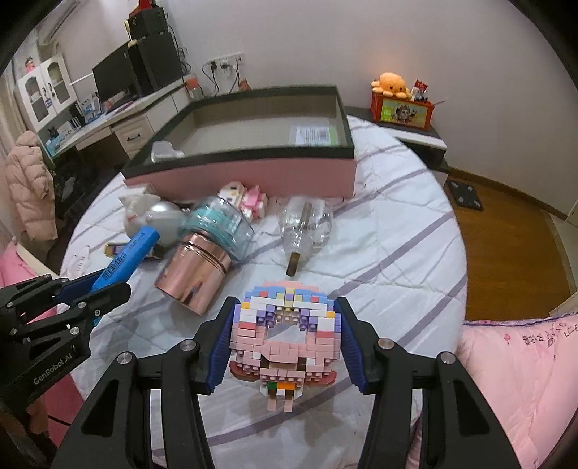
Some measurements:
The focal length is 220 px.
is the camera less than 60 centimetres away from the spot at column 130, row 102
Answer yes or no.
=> No
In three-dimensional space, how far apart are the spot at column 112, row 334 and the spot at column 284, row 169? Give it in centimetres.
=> 23.0
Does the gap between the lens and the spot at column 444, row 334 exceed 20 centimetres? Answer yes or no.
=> No
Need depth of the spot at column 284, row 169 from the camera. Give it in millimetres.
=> 200
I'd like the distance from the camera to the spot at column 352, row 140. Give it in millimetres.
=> 180
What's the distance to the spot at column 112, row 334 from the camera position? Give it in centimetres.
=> 15.2
